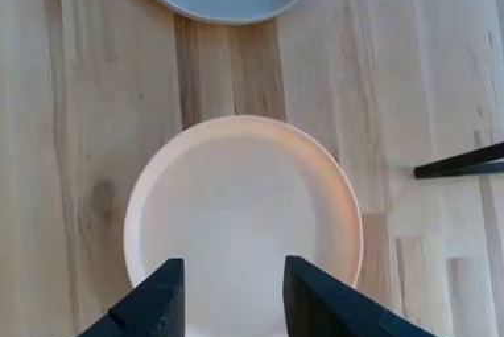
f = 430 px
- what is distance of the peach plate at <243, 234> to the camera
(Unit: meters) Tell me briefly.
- About 0.342 m.
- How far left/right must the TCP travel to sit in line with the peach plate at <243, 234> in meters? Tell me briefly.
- Roughly 0.026 m to the right.
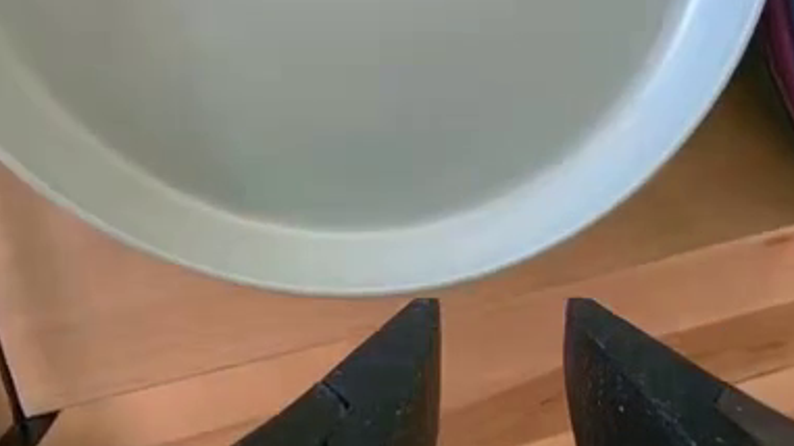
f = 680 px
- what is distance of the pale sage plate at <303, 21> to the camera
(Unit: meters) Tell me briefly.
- About 0.162 m.
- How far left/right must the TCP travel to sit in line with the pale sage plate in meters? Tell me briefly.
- Roughly 0.046 m to the left.
